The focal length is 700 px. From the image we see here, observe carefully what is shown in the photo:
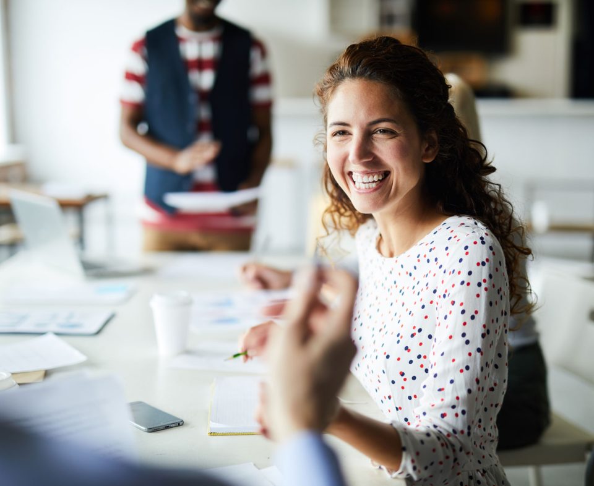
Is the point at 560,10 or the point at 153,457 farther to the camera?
the point at 560,10

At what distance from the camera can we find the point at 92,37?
5691mm

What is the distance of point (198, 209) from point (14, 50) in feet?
13.6

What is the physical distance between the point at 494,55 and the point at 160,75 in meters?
4.37

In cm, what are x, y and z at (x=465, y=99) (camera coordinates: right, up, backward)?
(36, 31, -150)

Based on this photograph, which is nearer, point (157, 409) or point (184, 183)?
point (157, 409)

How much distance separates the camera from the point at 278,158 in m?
5.55

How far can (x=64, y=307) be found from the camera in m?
1.63

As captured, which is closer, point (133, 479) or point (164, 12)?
point (133, 479)

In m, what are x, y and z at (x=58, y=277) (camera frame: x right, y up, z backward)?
(-0.65, -0.10, -1.91)

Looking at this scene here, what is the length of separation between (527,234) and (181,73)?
142cm

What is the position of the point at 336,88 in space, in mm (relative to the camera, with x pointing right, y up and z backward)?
(66, 255, -1158)

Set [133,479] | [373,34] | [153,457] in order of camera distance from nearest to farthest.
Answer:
[133,479] → [153,457] → [373,34]

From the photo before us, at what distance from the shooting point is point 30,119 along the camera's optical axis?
576 centimetres

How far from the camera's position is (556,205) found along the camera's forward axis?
5711mm

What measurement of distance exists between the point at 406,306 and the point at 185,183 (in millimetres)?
1439

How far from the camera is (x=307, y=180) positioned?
569 centimetres

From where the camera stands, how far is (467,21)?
6004 mm

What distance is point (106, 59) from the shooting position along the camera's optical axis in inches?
225

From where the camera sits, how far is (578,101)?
5609 millimetres

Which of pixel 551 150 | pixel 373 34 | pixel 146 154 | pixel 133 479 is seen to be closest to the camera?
pixel 133 479

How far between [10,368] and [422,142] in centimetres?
78

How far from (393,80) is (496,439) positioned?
57cm
